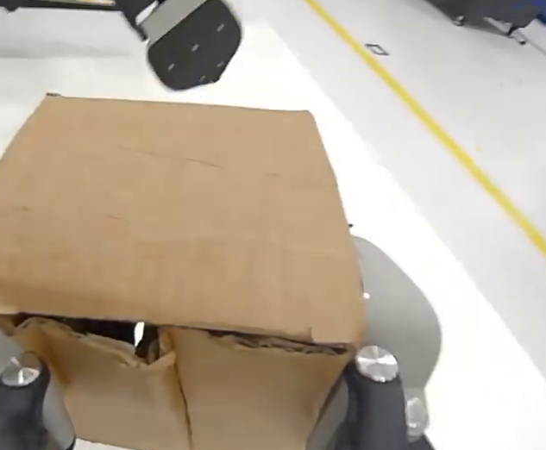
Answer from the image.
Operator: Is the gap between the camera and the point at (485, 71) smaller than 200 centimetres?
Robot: No.
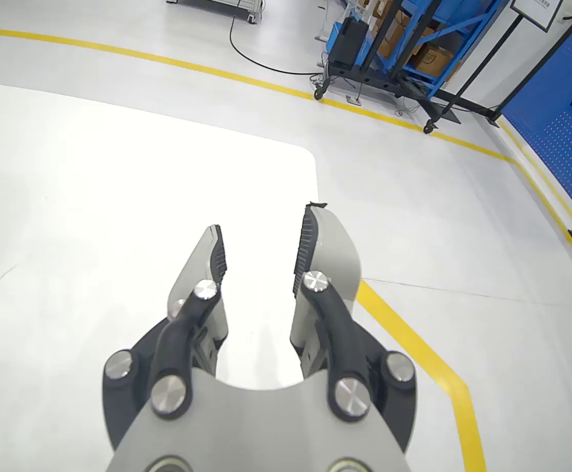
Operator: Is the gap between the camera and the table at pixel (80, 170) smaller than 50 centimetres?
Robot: Yes.
